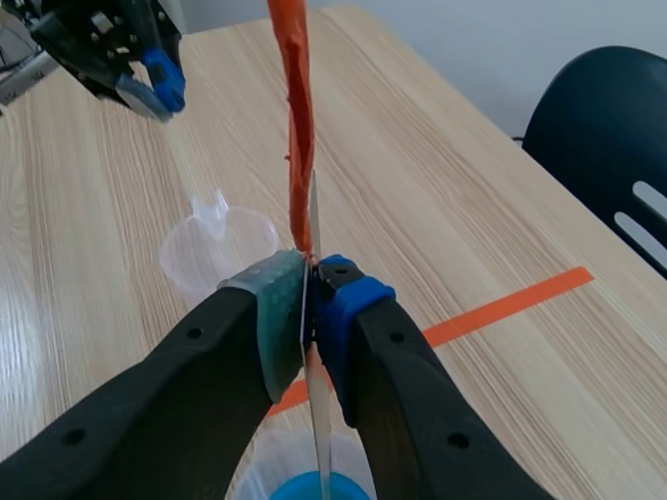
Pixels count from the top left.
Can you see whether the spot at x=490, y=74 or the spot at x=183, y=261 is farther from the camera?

The spot at x=490, y=74

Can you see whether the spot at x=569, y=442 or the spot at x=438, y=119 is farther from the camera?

The spot at x=438, y=119

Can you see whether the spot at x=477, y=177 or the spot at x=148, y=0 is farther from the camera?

The spot at x=477, y=177

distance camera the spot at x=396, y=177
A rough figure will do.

Approximately 605 millimeters

